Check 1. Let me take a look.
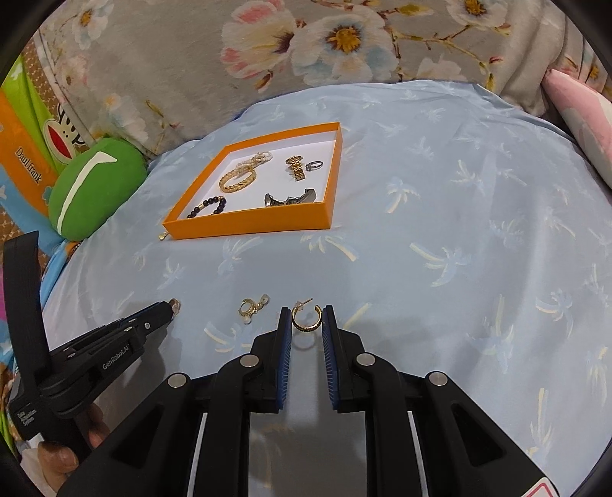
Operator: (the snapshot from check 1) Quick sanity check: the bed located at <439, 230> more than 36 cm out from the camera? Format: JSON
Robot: {"estimate": false}
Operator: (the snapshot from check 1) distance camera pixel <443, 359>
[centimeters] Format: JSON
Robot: {"estimate_cm": 12}
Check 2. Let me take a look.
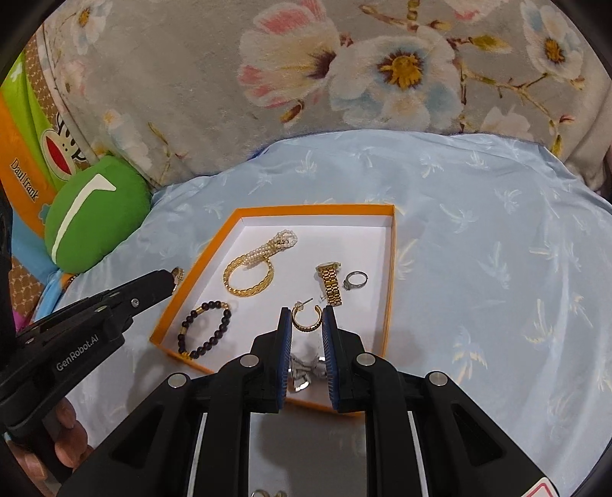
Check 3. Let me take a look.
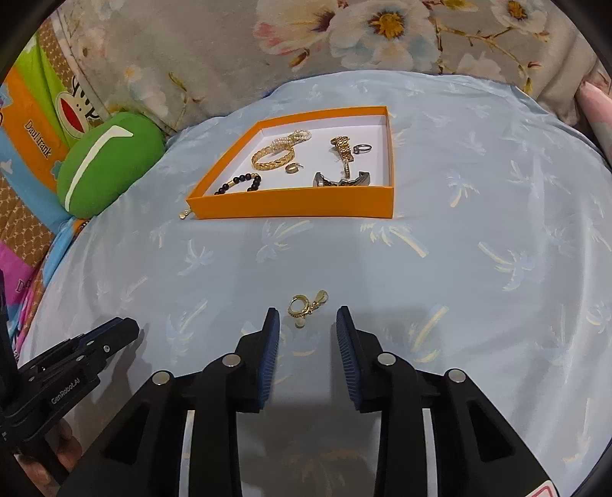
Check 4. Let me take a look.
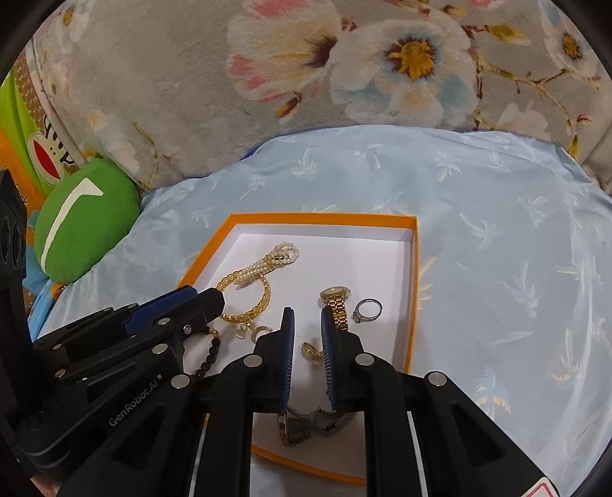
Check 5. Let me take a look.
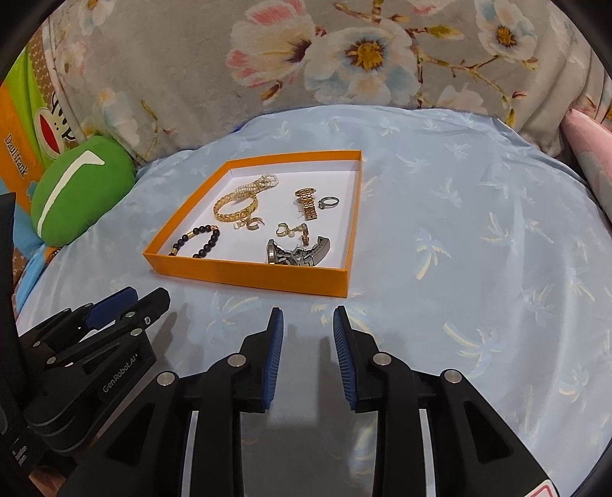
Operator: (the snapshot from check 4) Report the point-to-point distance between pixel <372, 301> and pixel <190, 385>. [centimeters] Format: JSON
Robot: {"estimate_cm": 15}
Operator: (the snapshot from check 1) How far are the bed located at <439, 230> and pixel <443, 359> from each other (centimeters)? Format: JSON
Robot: {"estimate_cm": 11}
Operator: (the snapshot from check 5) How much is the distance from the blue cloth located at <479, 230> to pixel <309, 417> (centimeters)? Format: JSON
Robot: {"estimate_cm": 22}
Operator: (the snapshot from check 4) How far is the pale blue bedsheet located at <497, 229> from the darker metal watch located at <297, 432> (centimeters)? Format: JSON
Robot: {"estimate_cm": 25}
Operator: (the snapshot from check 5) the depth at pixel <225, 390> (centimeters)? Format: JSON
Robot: {"estimate_cm": 6}
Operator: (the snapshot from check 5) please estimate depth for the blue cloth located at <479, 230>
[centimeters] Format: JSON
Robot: {"estimate_cm": 19}
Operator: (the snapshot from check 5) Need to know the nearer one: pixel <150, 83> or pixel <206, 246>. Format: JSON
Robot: {"estimate": "pixel <206, 246>"}
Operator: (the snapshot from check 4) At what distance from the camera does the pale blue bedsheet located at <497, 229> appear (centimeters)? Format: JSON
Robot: {"estimate_cm": 18}
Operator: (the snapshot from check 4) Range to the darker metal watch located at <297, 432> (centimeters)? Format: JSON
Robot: {"estimate_cm": 12}
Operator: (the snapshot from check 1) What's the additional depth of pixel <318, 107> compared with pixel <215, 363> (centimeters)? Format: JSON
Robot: {"estimate_cm": 23}
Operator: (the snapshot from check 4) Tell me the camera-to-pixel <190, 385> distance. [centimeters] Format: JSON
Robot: {"estimate_cm": 6}
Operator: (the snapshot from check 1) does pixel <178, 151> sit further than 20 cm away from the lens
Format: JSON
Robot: {"estimate": true}
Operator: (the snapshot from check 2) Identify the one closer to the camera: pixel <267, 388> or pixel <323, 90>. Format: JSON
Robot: {"estimate": "pixel <267, 388>"}
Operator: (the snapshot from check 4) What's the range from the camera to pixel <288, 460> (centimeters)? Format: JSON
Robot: {"estimate_cm": 11}
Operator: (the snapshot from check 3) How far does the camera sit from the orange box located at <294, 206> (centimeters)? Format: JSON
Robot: {"estimate_cm": 20}
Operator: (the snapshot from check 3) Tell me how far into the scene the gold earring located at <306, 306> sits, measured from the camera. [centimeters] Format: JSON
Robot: {"estimate_cm": 15}
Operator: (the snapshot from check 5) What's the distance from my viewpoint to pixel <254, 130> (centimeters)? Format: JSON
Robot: {"estimate_cm": 40}
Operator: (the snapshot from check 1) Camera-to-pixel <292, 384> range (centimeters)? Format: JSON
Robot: {"estimate_cm": 13}
